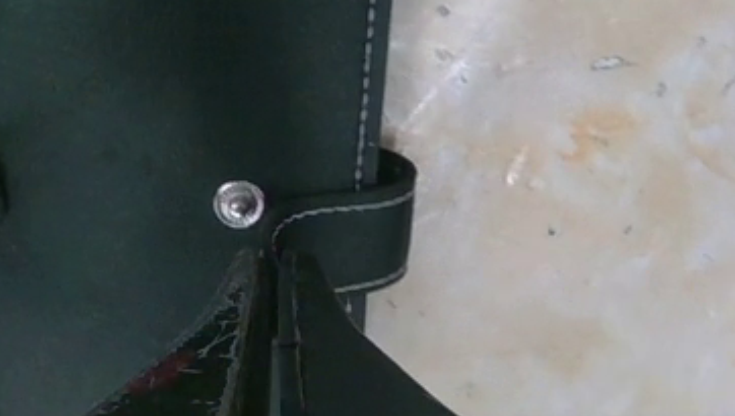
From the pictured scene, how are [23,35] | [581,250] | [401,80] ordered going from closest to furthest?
[23,35], [401,80], [581,250]

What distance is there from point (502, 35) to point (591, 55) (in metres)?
0.02

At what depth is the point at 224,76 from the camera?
15.1 centimetres

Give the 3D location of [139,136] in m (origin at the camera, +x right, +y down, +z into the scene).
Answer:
(-0.041, -0.013, 0.153)

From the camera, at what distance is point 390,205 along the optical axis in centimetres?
16.6

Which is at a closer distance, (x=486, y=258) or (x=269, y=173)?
(x=269, y=173)

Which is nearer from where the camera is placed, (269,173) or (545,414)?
(269,173)

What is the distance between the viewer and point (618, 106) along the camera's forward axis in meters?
0.18

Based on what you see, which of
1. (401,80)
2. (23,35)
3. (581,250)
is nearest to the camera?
(23,35)

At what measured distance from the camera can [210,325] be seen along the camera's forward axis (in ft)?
0.35

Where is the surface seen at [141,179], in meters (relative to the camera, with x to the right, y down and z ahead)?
(-0.041, -0.005, 0.156)

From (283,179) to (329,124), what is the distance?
0.01m

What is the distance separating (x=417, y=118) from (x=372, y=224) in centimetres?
2.3

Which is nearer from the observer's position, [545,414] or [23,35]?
[23,35]

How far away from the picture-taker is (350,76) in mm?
154

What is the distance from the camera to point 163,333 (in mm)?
168

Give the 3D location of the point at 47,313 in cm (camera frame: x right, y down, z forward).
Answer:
(-6.1, 2.0, 16.5)

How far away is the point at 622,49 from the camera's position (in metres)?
0.17

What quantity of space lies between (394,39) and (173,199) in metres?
0.05

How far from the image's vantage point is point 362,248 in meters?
0.17

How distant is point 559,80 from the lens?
173 mm

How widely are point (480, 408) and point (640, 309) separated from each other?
4.1 cm
